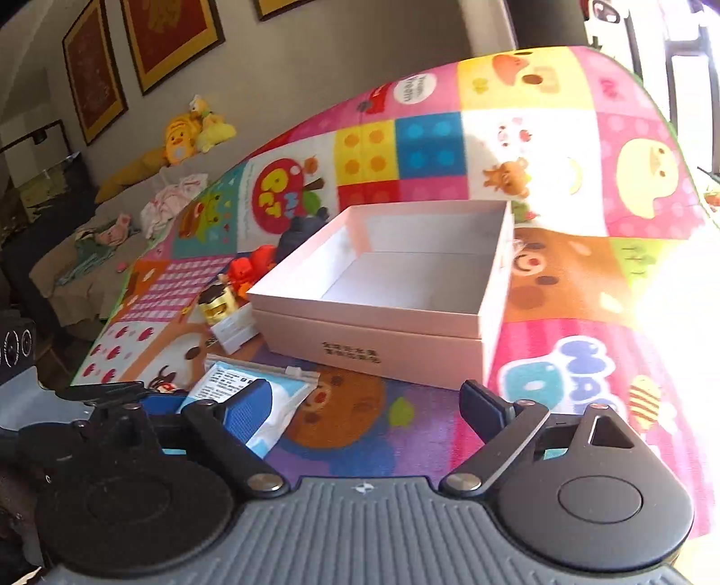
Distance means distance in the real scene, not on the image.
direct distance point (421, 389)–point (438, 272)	15.6 cm
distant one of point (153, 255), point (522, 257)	point (153, 255)
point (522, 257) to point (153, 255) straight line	72.6 cm
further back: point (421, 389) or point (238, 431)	point (421, 389)
